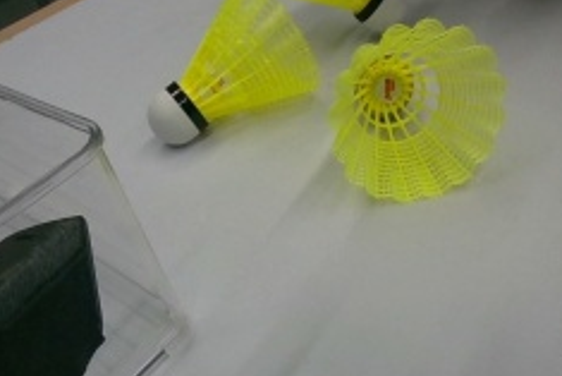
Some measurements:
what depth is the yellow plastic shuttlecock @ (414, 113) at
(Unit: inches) roughly 8.8 inches
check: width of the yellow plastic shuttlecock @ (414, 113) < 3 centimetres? no
